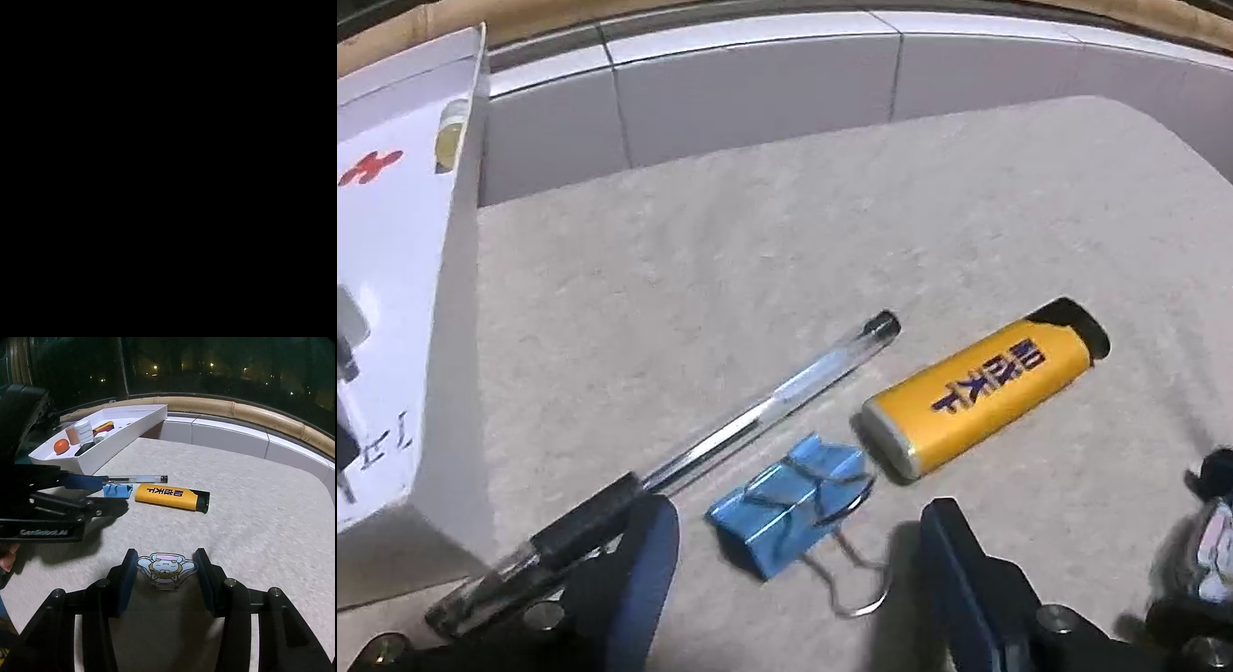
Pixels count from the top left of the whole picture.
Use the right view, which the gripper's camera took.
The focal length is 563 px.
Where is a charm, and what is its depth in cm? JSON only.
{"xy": [1228, 547], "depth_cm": 10.8}
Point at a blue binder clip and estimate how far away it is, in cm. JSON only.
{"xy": [786, 510], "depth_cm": 11.8}
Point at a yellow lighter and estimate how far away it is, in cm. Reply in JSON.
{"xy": [987, 401], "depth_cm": 13.7}
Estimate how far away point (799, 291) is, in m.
0.17
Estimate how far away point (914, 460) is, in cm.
12.9
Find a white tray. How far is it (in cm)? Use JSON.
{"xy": [449, 291], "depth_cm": 12.8}
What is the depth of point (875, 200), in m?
0.20
